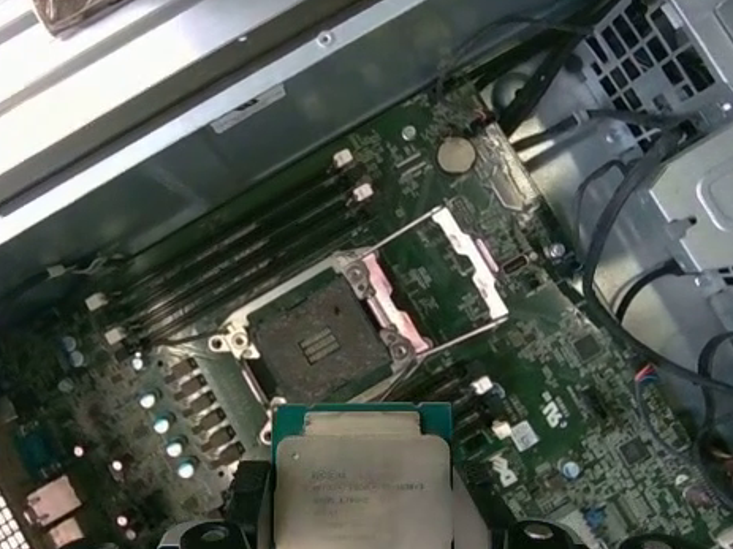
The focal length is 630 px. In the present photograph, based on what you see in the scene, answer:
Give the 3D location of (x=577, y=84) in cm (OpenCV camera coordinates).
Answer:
(12.0, -10.9, 36.2)

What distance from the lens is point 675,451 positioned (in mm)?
333

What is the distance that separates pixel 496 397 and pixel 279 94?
184mm

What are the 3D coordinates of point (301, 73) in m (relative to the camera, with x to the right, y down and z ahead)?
(-0.020, -0.063, 0.192)

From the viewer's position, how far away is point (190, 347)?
13.01 inches

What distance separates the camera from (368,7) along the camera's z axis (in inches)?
7.47

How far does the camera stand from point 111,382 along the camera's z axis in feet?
1.077

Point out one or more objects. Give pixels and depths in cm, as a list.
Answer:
- square-framed cpu cover (480,276): 29.4 cm
- small square cpu (360,516): 15.5 cm
- green circuit board (580,412): 34.0 cm

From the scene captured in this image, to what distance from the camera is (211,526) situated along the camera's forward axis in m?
0.114

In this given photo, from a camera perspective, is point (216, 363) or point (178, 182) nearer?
point (178, 182)

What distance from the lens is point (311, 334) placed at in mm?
332

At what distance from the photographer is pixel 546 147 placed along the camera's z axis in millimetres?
359

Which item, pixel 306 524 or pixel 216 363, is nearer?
pixel 306 524

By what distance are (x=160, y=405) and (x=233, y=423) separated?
0.040 metres

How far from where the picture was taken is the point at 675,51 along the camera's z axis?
28.4cm

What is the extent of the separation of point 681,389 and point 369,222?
0.192 m

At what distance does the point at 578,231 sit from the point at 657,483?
138mm

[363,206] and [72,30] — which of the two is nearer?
[363,206]
